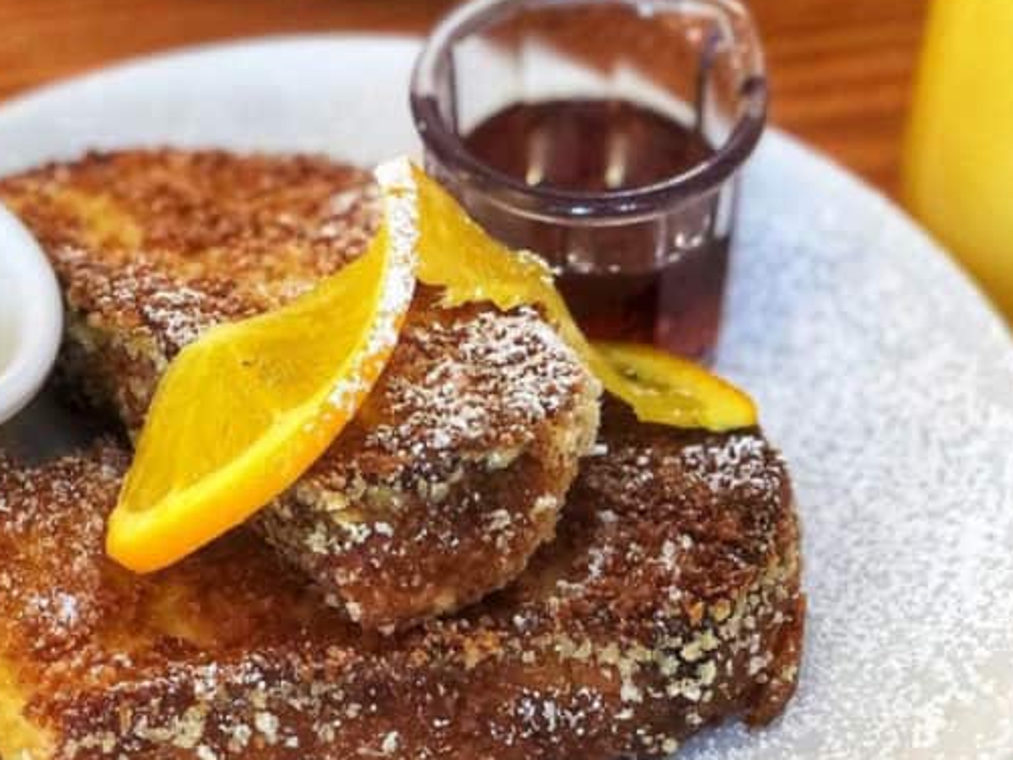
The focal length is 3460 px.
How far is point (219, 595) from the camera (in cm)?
52.2
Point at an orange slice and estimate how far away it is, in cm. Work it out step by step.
Position in the image: (263, 397)
Endpoints: (118, 562), (417, 172)
Size in the image = sqrt((417 - 118)**2 + (562 - 172)**2) = 491 px
True size ~ 7.3 cm
Depth = focal length * true size / size in the image = 3460 * 7.3 / 491 = 51.4 cm
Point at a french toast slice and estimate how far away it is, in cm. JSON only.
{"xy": [318, 686], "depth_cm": 51.0}
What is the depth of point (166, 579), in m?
0.524
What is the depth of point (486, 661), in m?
0.516
